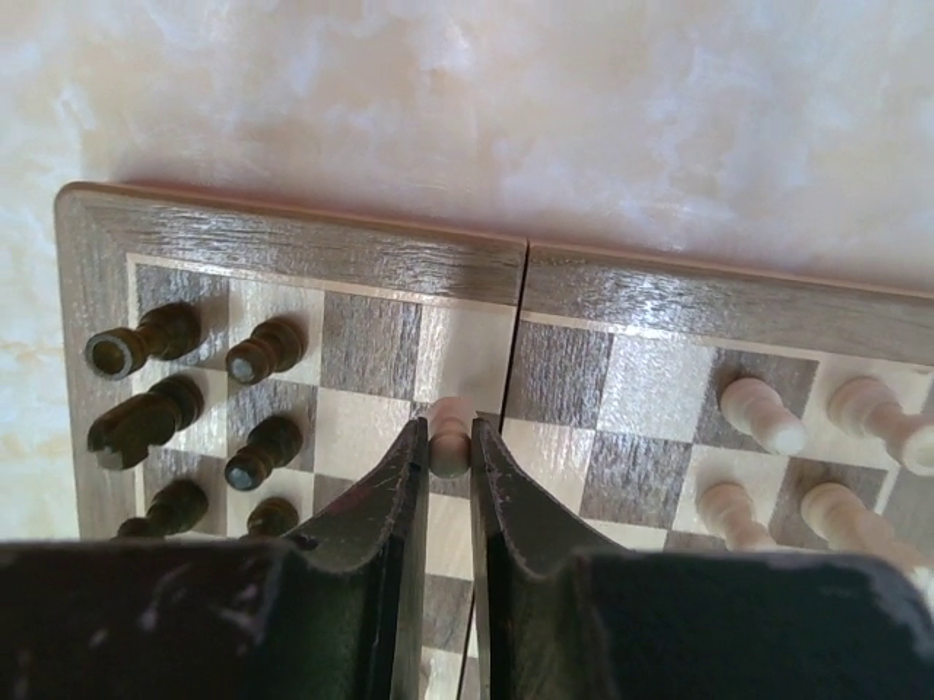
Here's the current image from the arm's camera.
Q: Judging by the image, how wide do you think the pale tan pawn at pixel (753, 409) is?
A: 12 mm
Q: Find the distance between the pale tan pawn at pixel (753, 409) and the camera.
A: 154 mm
